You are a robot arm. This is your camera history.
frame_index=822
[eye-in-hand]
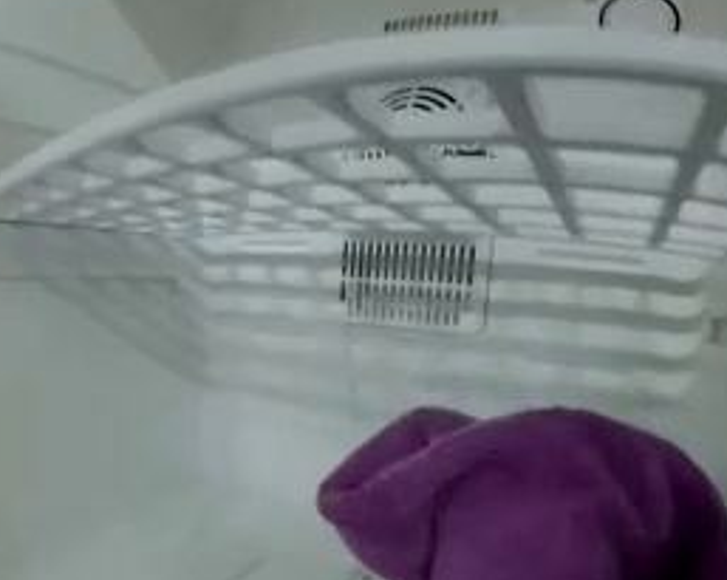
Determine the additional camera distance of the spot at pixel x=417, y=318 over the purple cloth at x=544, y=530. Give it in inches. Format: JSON {"answer_in": 7.3}
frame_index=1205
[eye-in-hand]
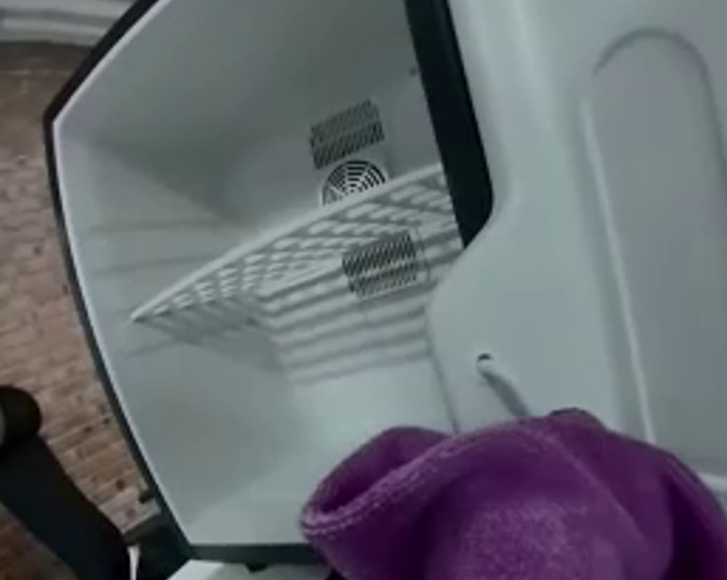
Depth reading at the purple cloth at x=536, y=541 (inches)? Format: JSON {"answer_in": 2.7}
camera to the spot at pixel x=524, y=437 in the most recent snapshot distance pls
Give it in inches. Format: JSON {"answer_in": 3.3}
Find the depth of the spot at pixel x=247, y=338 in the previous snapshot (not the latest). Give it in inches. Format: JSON {"answer_in": 12.6}
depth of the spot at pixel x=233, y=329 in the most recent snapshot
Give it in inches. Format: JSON {"answer_in": 20.0}
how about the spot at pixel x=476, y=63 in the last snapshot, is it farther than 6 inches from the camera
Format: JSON {"answer": false}
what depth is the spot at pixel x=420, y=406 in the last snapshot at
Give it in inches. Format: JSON {"answer_in": 17.8}
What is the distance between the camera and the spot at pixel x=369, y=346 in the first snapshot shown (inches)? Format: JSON {"answer_in": 10.5}
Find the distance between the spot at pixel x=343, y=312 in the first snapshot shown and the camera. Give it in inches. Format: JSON {"answer_in": 11.0}
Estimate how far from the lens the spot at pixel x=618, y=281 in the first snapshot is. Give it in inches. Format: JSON {"answer_in": 7.4}
